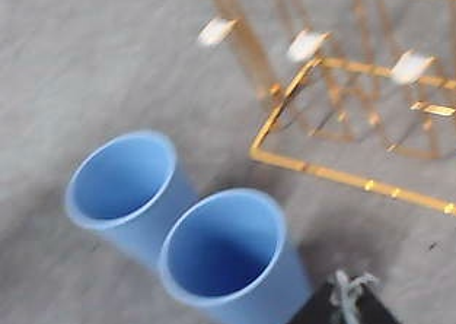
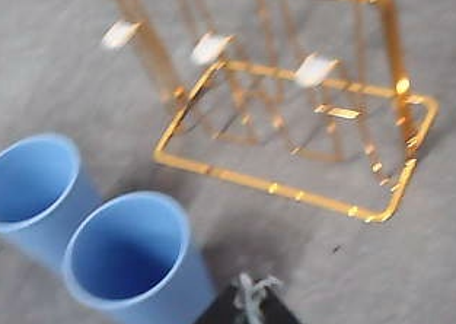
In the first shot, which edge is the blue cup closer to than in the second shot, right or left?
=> right
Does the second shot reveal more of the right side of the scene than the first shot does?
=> yes
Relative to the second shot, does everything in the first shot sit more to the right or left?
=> right
